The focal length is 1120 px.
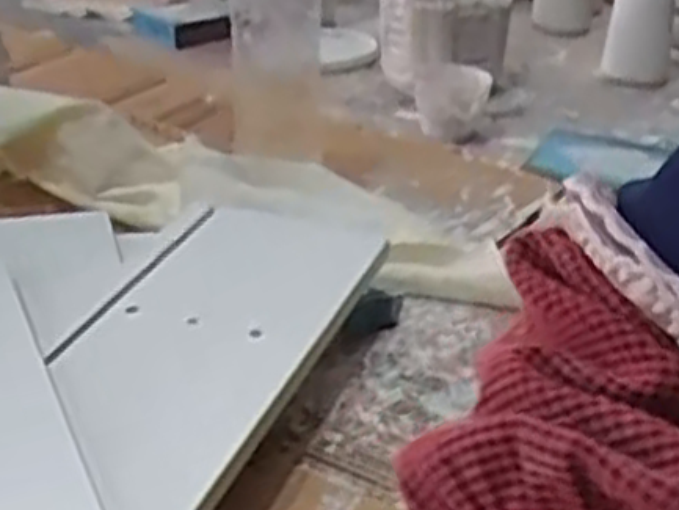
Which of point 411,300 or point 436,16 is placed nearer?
point 411,300

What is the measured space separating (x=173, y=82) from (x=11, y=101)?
0.843ft

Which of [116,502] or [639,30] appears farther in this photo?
[639,30]

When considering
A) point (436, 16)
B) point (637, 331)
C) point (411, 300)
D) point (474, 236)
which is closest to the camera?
point (637, 331)

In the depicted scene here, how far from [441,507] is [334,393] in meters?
0.313

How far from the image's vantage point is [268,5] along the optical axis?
79.7 centimetres

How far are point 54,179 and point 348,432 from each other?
0.310m

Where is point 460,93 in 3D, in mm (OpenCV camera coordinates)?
(97, -129, 901)

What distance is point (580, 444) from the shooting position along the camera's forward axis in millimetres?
232

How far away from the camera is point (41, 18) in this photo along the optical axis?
122.7cm

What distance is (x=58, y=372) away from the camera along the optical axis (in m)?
0.513

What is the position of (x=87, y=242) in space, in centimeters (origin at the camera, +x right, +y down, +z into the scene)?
(-14.2, -0.7, 65.4)

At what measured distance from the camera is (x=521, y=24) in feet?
3.934

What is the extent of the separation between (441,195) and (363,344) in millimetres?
211

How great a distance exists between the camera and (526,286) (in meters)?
0.286

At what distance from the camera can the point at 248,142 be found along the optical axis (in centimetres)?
79.4

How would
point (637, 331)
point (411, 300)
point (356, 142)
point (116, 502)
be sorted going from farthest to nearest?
point (356, 142), point (411, 300), point (116, 502), point (637, 331)

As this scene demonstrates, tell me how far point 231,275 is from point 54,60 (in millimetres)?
467

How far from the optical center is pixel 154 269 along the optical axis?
0.586 metres

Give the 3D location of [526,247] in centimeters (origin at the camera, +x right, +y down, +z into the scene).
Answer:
(4.9, -0.2, 29.4)

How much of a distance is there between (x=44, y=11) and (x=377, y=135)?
0.488 metres

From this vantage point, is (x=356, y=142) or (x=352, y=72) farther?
(x=352, y=72)

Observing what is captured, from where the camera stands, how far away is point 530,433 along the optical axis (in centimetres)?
24.2
